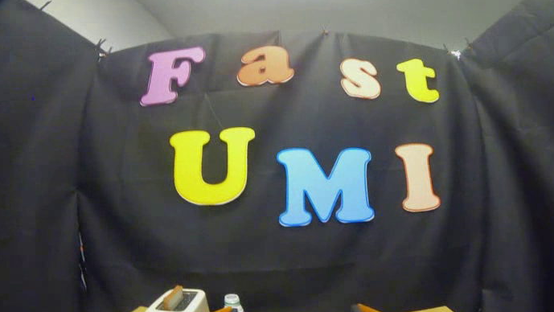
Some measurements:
quick check: the white toaster at pixel (174,309) or the spot at pixel (297,96) closer to cam?
The white toaster at pixel (174,309).

how far between the white toaster at pixel (174,309) and the spot at pixel (287,18)
(in millimetres)
1488 millimetres.

Can you tell how far the spot at pixel (218,43) is from the camera, in millimetres?
1091 millimetres.

camera distance: the spot at pixel (287,18) less than the spot at pixel (470,263)? Yes or no?
No.

If I drew a straight line from the spot at pixel (297,96) to the spot at pixel (506,235), how long would it be, in millimetres?
1036 millimetres.

